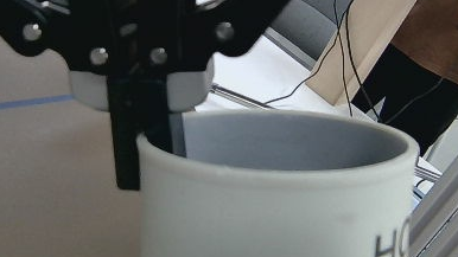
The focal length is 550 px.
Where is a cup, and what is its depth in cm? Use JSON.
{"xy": [275, 229], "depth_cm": 12.9}
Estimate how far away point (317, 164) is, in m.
0.209
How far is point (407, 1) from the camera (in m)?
1.203
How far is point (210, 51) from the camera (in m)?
0.148
